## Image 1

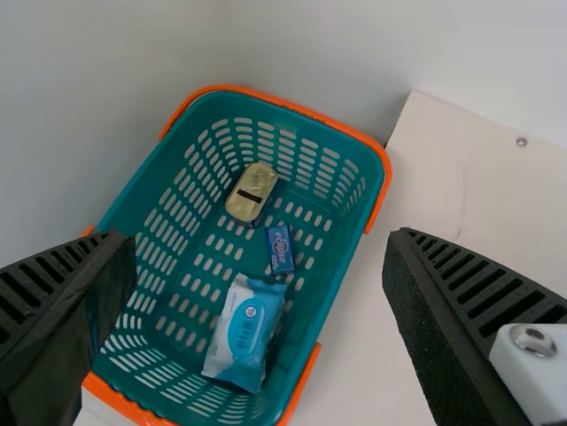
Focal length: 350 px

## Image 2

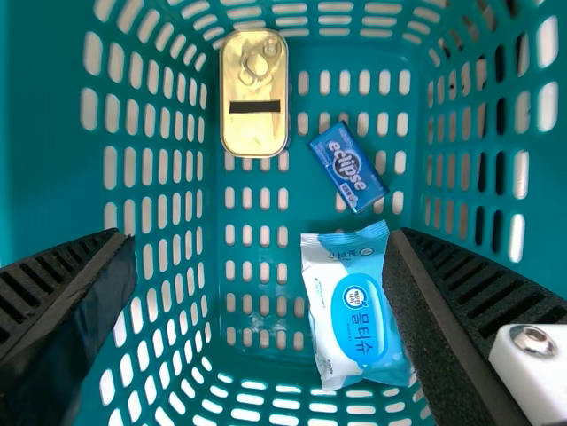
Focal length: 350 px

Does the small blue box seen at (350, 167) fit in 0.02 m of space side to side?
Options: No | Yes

No

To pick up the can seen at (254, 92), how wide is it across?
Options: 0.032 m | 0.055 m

0.055 m

